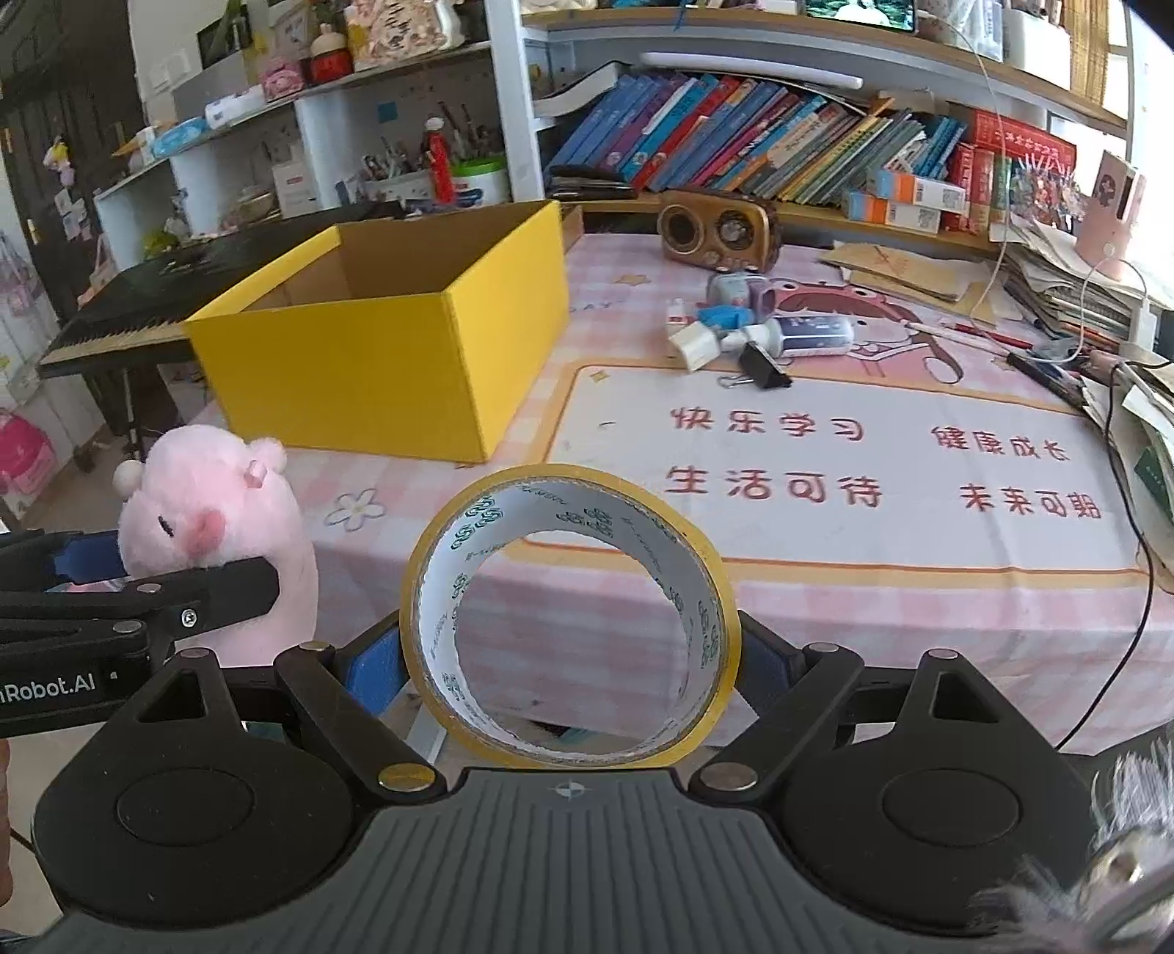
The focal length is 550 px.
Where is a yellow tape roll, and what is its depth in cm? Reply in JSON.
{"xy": [519, 501], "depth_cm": 14.3}
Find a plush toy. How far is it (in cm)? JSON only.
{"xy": [210, 498], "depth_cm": 12.9}
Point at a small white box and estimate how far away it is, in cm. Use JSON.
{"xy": [291, 177], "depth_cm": 83.2}
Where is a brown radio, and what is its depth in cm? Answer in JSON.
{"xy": [711, 230], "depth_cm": 53.5}
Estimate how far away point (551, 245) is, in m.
0.418
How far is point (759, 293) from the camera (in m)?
0.443
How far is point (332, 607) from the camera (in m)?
0.344
